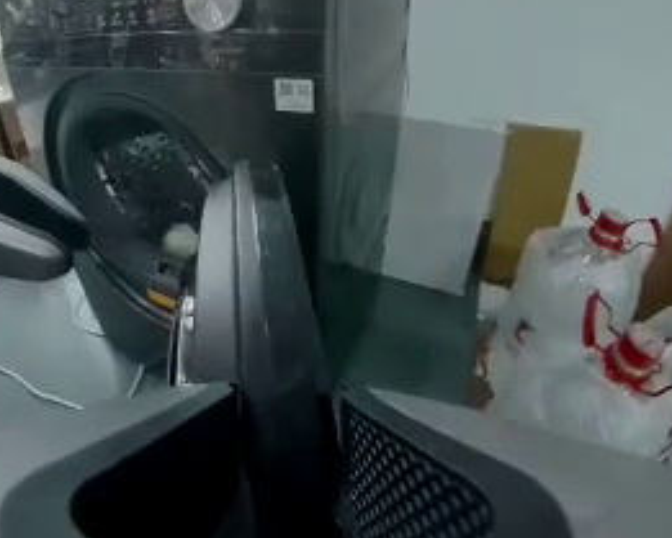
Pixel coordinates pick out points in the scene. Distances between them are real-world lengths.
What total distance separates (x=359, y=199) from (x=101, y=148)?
1.460ft

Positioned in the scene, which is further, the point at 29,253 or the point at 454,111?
the point at 454,111

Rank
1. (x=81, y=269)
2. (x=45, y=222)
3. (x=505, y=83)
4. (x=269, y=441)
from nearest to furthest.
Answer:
(x=269, y=441), (x=45, y=222), (x=81, y=269), (x=505, y=83)

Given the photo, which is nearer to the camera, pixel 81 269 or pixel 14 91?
pixel 14 91

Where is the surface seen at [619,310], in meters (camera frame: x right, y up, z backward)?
(0.573, -0.099, -0.715)

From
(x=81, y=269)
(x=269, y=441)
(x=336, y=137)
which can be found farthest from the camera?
(x=81, y=269)

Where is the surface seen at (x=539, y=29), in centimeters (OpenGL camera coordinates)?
(50.7, 55.4, -77.8)

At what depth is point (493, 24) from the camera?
80.5 centimetres

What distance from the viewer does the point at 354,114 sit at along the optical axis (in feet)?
1.449

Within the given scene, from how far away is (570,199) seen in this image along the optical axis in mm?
995

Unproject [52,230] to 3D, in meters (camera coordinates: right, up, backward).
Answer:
(-0.197, 0.021, -0.229)

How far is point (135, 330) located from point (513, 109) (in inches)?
42.09

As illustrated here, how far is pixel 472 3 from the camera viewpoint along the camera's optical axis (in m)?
0.788

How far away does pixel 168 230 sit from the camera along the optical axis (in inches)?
28.23

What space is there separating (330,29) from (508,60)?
29.89 inches

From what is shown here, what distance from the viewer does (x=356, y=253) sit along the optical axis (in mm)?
664

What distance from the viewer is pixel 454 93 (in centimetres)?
94.5

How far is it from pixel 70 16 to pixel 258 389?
0.511 meters

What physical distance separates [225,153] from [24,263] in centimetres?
26.7

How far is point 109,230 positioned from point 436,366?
801 mm

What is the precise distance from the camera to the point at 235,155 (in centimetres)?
40.4

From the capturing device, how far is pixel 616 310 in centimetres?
71.3

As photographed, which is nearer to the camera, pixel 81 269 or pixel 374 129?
pixel 374 129
